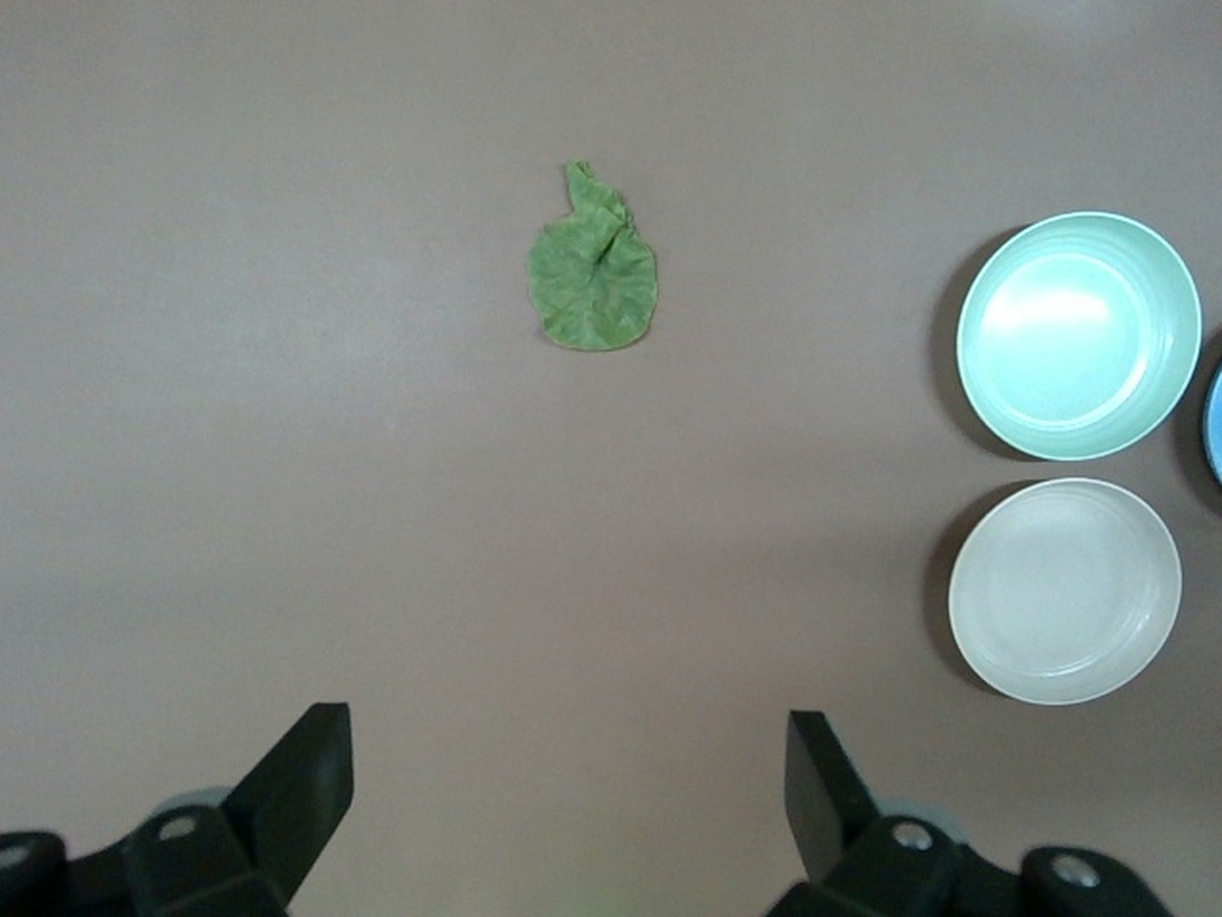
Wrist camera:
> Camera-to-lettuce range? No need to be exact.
60 centimetres.
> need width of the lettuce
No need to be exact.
10 centimetres.
